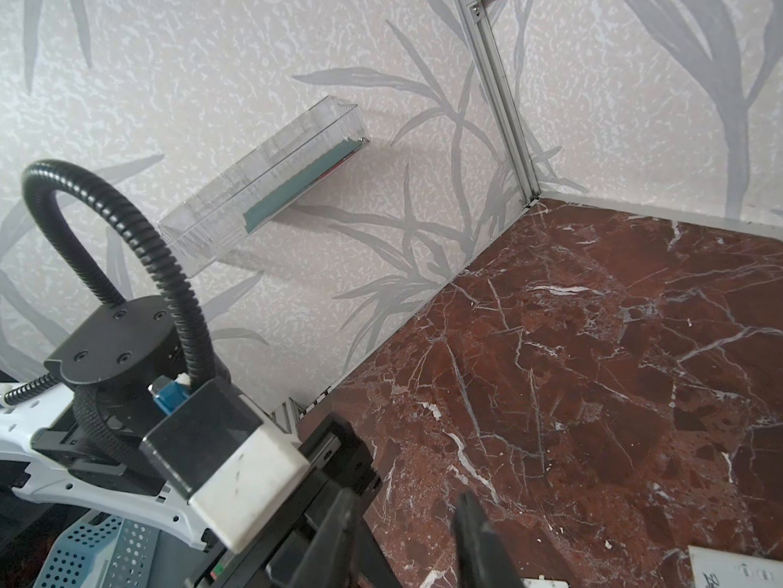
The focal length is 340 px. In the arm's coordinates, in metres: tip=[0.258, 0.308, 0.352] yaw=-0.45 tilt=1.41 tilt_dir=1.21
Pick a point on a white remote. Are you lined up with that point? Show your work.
White remote: pixel (742, 583)
Where the gripper would land if lowered vertically: below the image
Error right in the image ≈ 0.124 m
Error up in the image ≈ 0.043 m
Image right, in the arm's axes = (cos(yaw), sin(yaw)) = (cos(-0.45), sin(-0.45)) = (0.900, -0.435)
Image up, in the arm's axes = (-sin(yaw), cos(yaw)) = (0.435, 0.900)
Move = error right · image right + error up · image up = 0.124 · (0.900, -0.435) + 0.043 · (0.435, 0.900) = (0.130, -0.015) m
Goal = tip + move = (0.258, 0.308) + (0.130, -0.015) = (0.388, 0.293) m
Length of the move = √(0.130² + (-0.015)²) = 0.131 m
Lined up (within 0.02 m)? 0.131 ≥ 0.02, so no
